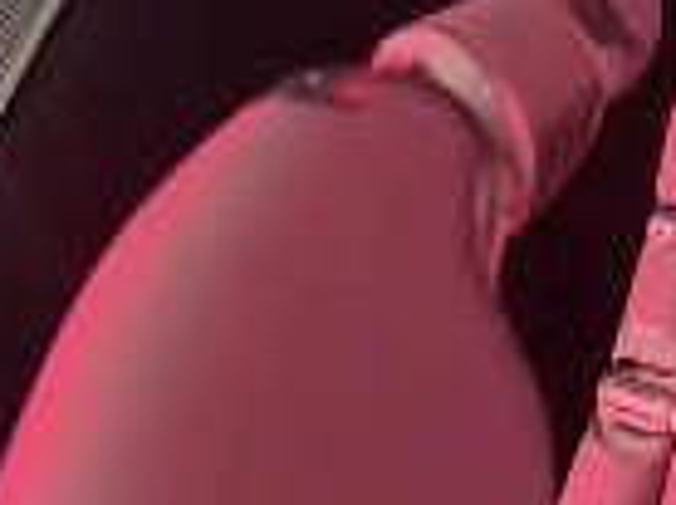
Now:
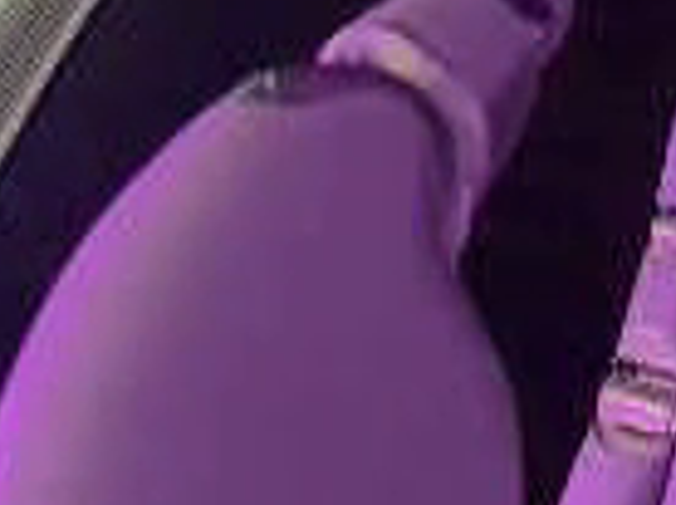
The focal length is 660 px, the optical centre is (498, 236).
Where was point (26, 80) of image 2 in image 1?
[11, 58]
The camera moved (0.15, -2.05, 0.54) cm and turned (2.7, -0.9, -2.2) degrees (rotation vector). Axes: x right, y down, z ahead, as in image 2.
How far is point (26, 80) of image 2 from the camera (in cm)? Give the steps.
Match in image 1: (11, 58)
Lens distortion: too large to triangulate
Estimated depth ≈ 122.1 cm
